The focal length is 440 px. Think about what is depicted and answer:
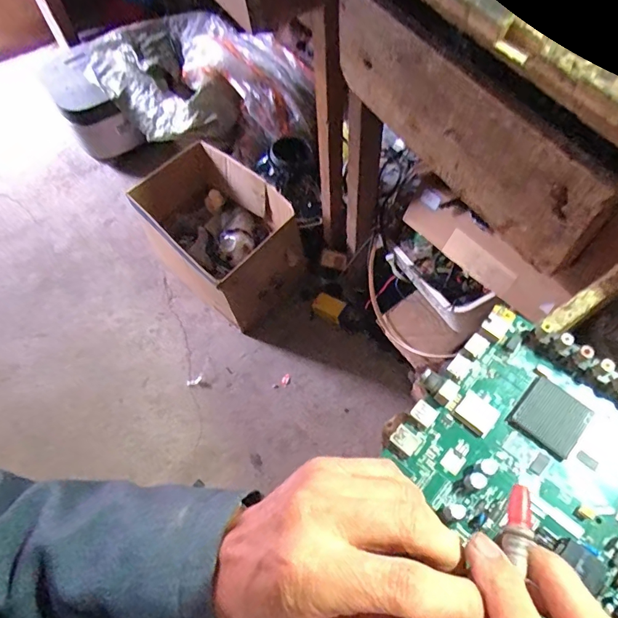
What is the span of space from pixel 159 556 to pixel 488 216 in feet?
1.477

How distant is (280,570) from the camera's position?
18.4cm

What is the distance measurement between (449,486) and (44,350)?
1.139 metres

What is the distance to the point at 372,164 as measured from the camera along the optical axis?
2.713 feet

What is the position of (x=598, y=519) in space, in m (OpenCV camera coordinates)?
(0.171, 0.124, 0.256)

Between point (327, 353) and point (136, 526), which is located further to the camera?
point (327, 353)

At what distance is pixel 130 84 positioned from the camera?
1338mm

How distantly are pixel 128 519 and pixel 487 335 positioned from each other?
0.261 m

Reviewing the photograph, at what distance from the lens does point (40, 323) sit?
1155mm

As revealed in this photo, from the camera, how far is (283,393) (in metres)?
1.079

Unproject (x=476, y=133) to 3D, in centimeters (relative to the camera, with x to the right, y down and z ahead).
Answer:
(17.1, -17.8, 44.7)

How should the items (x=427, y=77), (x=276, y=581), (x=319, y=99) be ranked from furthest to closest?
(x=319, y=99) > (x=427, y=77) > (x=276, y=581)

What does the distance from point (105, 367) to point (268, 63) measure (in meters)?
0.952

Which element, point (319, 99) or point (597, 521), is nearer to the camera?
point (597, 521)

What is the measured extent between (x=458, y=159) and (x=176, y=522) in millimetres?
447

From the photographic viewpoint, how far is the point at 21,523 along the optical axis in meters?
0.278

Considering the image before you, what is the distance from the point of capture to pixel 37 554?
0.262 m

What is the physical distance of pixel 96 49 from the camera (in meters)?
1.490

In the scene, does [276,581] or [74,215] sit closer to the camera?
[276,581]

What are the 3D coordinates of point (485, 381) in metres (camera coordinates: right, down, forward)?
(0.121, 0.050, 0.299)

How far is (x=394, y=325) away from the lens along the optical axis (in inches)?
36.64

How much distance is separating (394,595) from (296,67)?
4.368 ft

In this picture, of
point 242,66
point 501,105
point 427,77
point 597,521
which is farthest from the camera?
point 242,66
